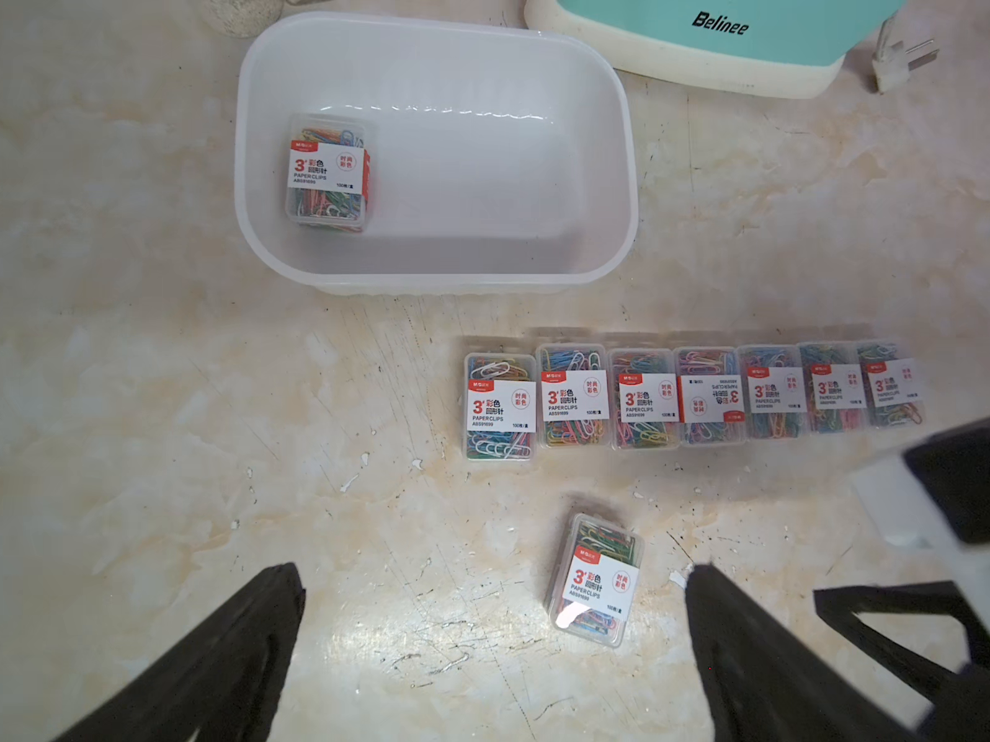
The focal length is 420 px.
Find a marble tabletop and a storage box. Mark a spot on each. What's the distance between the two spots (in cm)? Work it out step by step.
Marble tabletop: pixel (78, 387), depth ~ 26.7 cm
Storage box: pixel (439, 284), depth ~ 24.6 cm
Offset across the image ~ 24.2 cm
Depth offset = 26.7 - 24.6 = 2.1 cm
Total distance = sqrt(offset across the image**2 + depth offset**2) = sqrt(24.2**2 + 2.1**2) = 24.3 cm
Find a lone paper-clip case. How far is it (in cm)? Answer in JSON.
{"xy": [597, 581], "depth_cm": 27.4}
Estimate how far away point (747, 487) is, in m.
0.32
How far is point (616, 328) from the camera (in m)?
0.33
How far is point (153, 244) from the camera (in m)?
0.28
